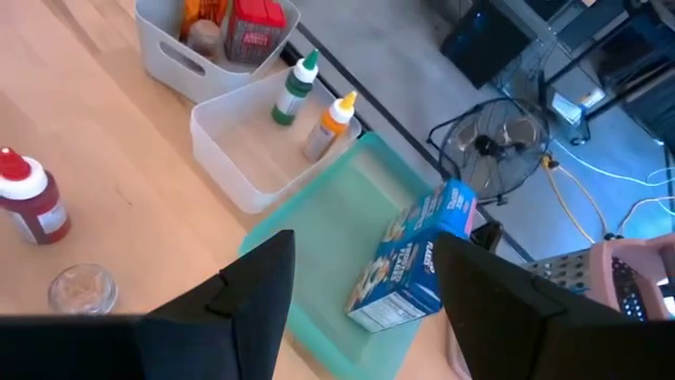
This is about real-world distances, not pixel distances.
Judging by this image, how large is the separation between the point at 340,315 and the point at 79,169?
310 millimetres

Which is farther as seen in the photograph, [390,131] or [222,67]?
[390,131]

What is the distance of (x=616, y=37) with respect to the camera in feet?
9.245

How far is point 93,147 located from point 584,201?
305.2 cm

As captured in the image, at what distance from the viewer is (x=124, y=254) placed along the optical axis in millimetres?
320

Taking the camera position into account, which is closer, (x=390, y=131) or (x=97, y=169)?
(x=97, y=169)

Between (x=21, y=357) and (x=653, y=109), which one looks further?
(x=653, y=109)

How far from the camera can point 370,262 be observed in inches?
16.56

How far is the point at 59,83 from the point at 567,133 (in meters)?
3.334

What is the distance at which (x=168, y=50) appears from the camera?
0.387 m

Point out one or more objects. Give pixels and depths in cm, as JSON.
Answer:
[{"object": "blue cereal box", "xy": [417, 259], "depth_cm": 31.7}]

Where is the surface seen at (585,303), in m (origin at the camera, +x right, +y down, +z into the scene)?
(0.046, 0.022, 0.063)

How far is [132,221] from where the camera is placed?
1.106 ft

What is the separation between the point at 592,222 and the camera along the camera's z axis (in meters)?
2.449

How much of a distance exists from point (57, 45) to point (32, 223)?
0.813ft

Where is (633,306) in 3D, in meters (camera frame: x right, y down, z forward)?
(0.300, 0.120, 0.343)

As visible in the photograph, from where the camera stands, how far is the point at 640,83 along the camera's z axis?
280.4cm

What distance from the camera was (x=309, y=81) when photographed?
428 mm
